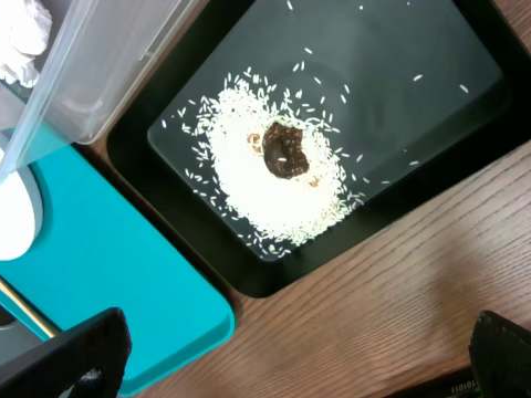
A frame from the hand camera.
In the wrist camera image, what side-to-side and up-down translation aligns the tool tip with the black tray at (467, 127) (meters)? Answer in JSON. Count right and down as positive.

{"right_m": 0.116, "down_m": -0.012}

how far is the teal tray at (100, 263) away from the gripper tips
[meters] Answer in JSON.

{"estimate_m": 0.387}

